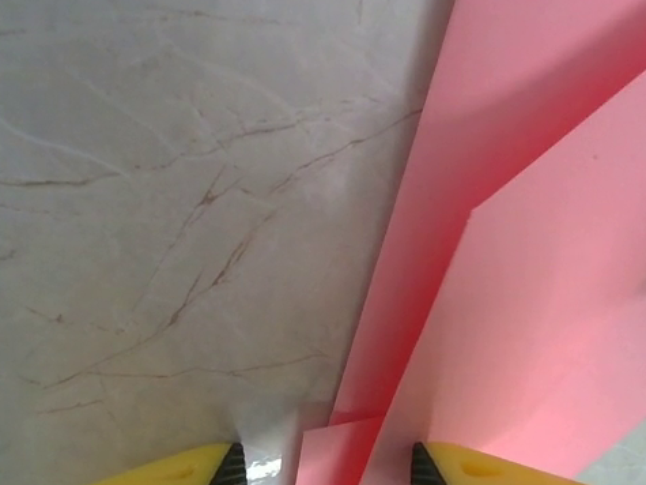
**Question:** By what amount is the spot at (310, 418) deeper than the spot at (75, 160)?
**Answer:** 1.1 inches

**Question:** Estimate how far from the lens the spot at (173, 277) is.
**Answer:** 2.9 inches

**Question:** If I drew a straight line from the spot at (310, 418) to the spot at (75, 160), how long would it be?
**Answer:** 2.3 inches

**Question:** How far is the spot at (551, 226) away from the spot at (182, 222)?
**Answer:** 2.6 inches

